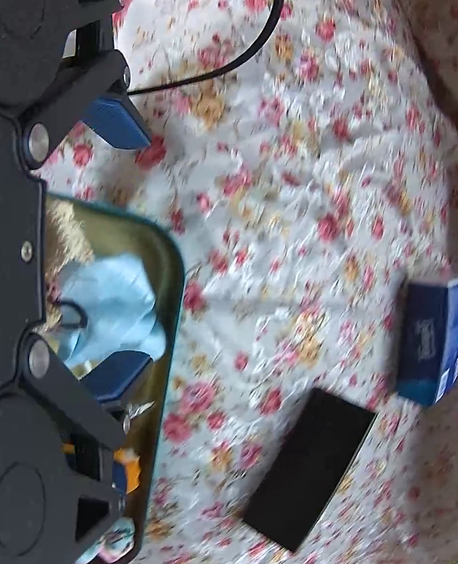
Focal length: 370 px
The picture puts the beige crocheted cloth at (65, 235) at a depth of 16.1 centimeters.
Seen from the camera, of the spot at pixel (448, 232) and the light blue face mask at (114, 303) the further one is the spot at pixel (448, 232).
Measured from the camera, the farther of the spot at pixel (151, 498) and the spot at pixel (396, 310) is the spot at pixel (396, 310).
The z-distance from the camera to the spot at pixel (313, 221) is 30.6 centimeters.
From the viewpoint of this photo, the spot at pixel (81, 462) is 8.0 centimeters away.
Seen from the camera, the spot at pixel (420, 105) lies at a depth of 39.8 centimeters.
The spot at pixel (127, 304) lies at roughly 20.2 centimeters from the camera.
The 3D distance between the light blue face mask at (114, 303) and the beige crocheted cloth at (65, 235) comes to 5.1 centimeters.
